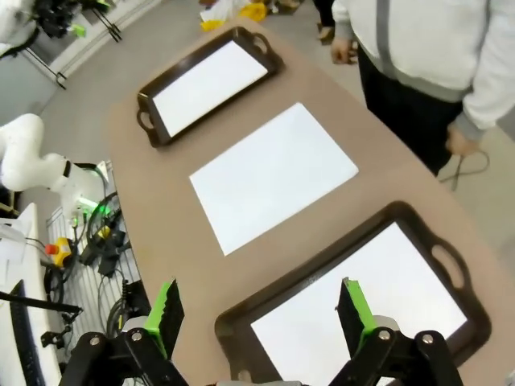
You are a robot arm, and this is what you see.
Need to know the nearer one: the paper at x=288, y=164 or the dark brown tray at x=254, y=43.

The paper.

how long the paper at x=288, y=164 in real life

Approximately 29.6 centimeters.

